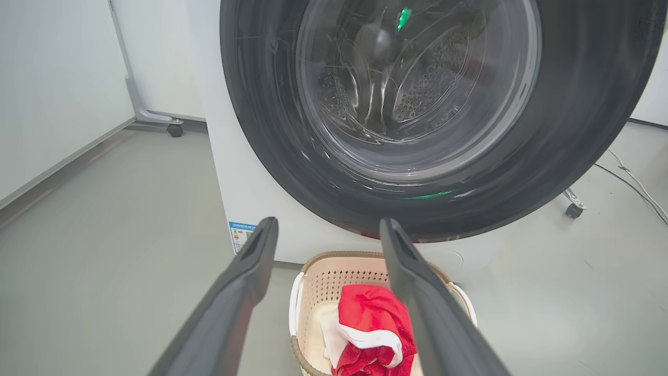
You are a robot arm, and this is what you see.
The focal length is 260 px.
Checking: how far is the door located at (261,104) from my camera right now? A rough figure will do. About 36 cm.
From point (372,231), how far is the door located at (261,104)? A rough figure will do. approx 26 cm
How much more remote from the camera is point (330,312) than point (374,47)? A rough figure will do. 14 cm.
